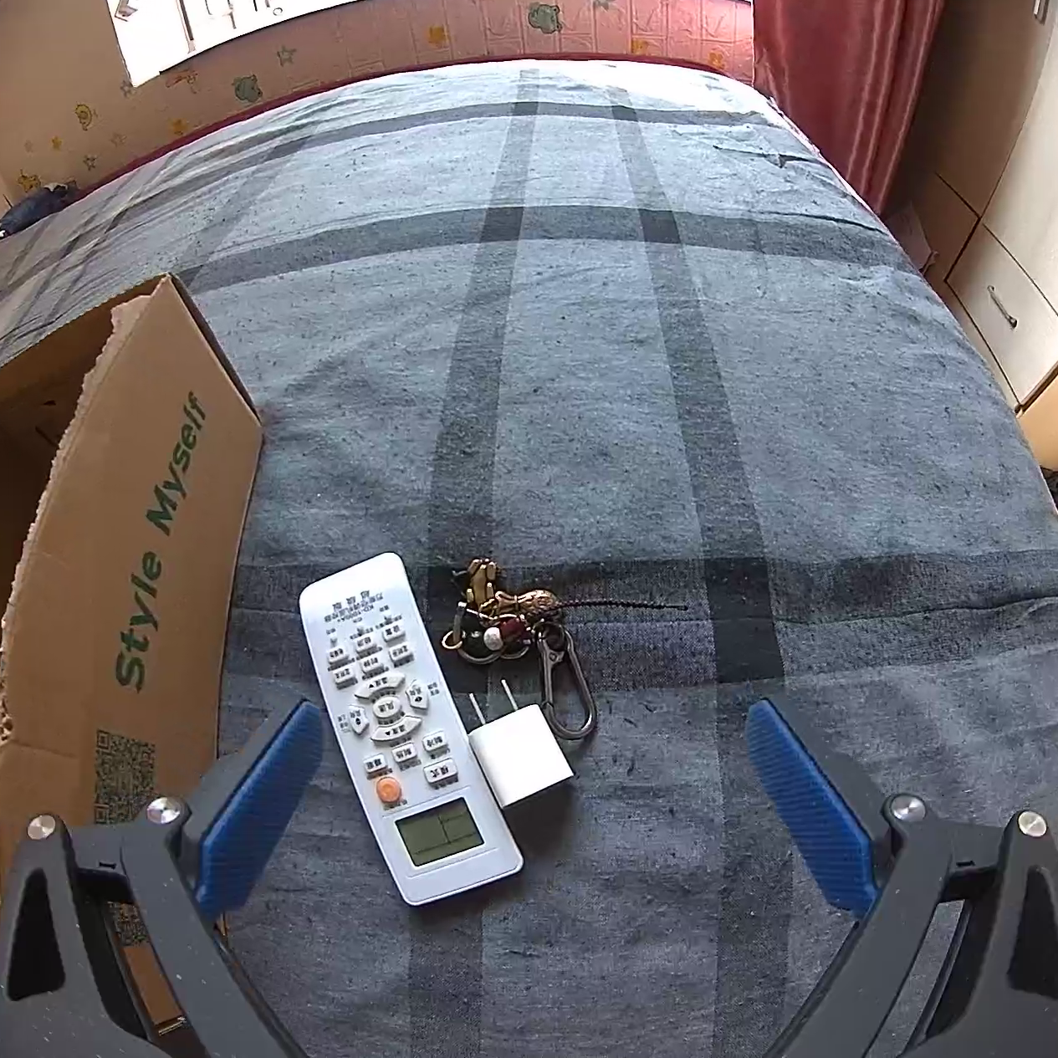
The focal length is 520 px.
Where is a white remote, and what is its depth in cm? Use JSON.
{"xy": [398, 716], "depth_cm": 17.5}
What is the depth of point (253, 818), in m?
0.075
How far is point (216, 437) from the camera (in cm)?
20.2
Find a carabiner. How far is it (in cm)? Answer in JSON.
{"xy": [587, 698], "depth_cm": 18.9}
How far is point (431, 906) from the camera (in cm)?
15.4
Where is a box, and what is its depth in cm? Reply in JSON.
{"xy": [155, 590], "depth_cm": 15.4}
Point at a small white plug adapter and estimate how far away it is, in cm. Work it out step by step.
Pixel: (519, 758)
Endpoints: (476, 757), (548, 722)
Apparent size = √((548 - 476)² + (757 - 722)²) = 80 px
True size ≈ 2.7 cm
Depth = focal length × true size / apparent size = 520 × 2.7 / 80 = 17.6 cm
